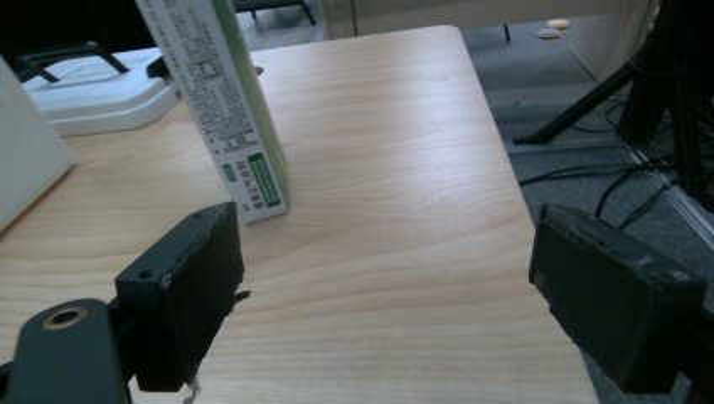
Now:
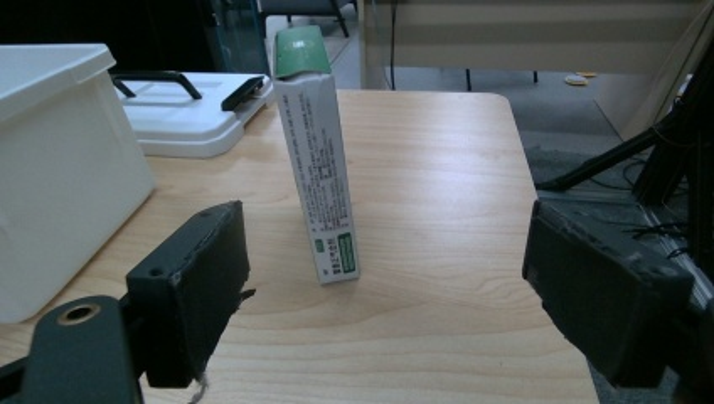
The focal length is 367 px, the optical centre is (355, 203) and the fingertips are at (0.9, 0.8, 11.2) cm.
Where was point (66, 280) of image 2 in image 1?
out of view
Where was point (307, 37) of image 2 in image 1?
out of view
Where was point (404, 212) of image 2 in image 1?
[347, 144]
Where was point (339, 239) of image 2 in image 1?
[250, 162]
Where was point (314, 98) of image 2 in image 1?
out of view
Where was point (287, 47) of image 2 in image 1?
out of view
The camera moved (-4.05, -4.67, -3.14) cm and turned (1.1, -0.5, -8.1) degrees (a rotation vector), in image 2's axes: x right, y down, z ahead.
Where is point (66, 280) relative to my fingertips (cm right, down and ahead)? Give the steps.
In image 1: out of view, so can't triangulate
Depth by eye: about 25.4 cm
Right of the camera: about -20.2 cm
Down from the camera: about 5.4 cm
From the fingertips = (right, down, depth) - fingertips = (-20.2, 5.4, 25.4) - (0.9, 0.8, 11.2) = (-21.1, 4.6, 14.2) cm
Would closing now pinch that exact spot? no
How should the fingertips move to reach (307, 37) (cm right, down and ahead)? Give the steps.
In image 1: out of view, so can't triangulate
Depth by eye: about 18.1 cm
Right of the camera = (x - centre x) * depth / focal length = (307 - 355) * 18.1 / 367 = -2.4 cm
Down from the camera = (y - centre y) * depth / focal length = (37 - 203) * 18.1 / 367 = -8.2 cm
From the fingertips = (right, down, depth) - fingertips = (-2.4, -8.2, 18.1) - (0.9, 0.8, 11.2) = (-3.3, -9.0, 6.9) cm
Would closing now pinch that exact spot? no
